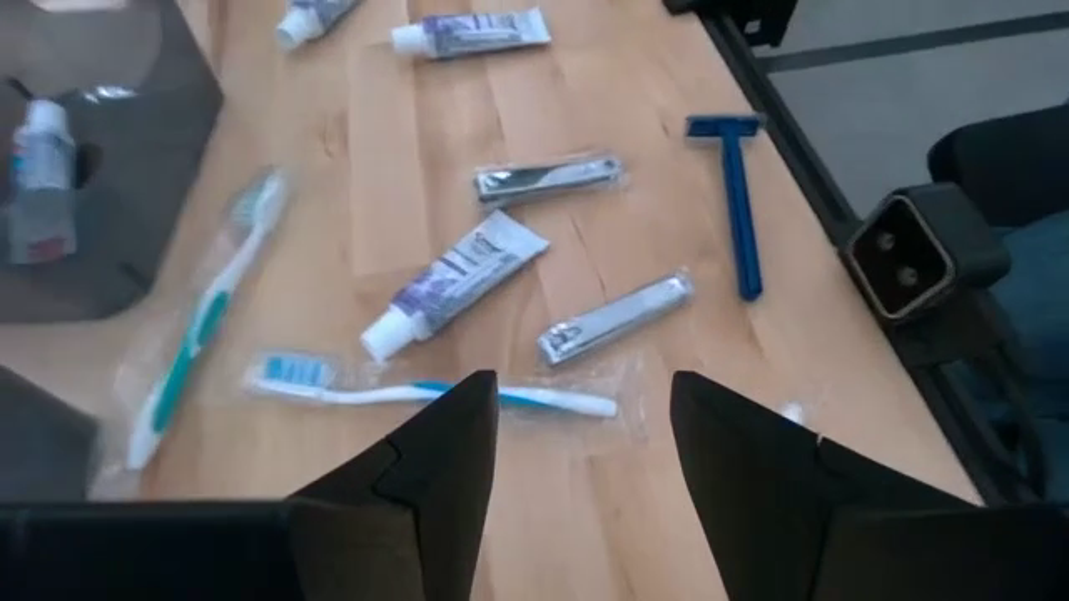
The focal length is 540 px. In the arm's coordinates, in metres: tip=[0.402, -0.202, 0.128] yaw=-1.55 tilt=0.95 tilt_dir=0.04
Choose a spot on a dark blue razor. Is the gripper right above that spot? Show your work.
Dark blue razor: pixel (732, 199)
Going straight down, the gripper lands at: (577, 532)
Error right in the picture ≈ 0.085 m
Error up in the picture ≈ 0.155 m
Picture right, in the arm's axes = (cos(yaw), sin(yaw)) = (cos(-1.55), sin(-1.55)) = (0.021, -1.000)
Picture up, in the arm's axes = (-sin(yaw), cos(yaw)) = (1.000, 0.021)
Move = error right * picture right + error up * picture up = 0.085 * (0.021, -1.000) + 0.155 * (1.000, 0.021) = (0.157, -0.082) m
Goal = tip + move = (0.402, -0.202) + (0.157, -0.082) = (0.559, -0.284) m
Length of the move = sqrt(0.157^2 + (-0.082)^2) = 0.177 m
Lined up (within 0.02 m)? 0.177 >= 0.02, so no
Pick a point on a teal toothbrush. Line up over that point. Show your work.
Teal toothbrush: pixel (202, 318)
Going straight down, the gripper lands at: (577, 532)
Error right in the picture ≈ -0.177 m
Error up in the picture ≈ 0.096 m
Picture right, in the arm's axes = (cos(yaw), sin(yaw)) = (cos(-1.55), sin(-1.55)) = (0.021, -1.000)
Picture up, in the arm's axes = (-sin(yaw), cos(yaw)) = (1.000, 0.021)
Move = error right * picture right + error up * picture up = -0.177 * (0.021, -1.000) + 0.096 * (1.000, 0.021) = (0.092, 0.179) m
Goal = tip + move = (0.402, -0.202) + (0.092, 0.179) = (0.494, -0.023) m
Length of the move = sqrt(0.092^2 + 0.179^2) = 0.201 m
Lined up before moving (within 0.02 m)? 0.201 >= 0.02, so no
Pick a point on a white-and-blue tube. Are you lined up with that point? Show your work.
White-and-blue tube: pixel (451, 286)
Going straight down, the gripper lands at: (577, 532)
Error right in the picture ≈ -0.055 m
Error up in the picture ≈ 0.104 m
Picture right, in the arm's axes = (cos(yaw), sin(yaw)) = (cos(-1.55), sin(-1.55)) = (0.021, -1.000)
Picture up, in the arm's axes = (-sin(yaw), cos(yaw)) = (1.000, 0.021)
Move = error right * picture right + error up * picture up = -0.055 * (0.021, -1.000) + 0.104 * (1.000, 0.021) = (0.103, 0.057) m
Goal = tip + move = (0.402, -0.202) + (0.103, 0.057) = (0.505, -0.145) m
Length of the move = sqrt(0.103^2 + 0.057^2) = 0.118 m
Lined up (within 0.02 m)? 0.118 >= 0.02, so no
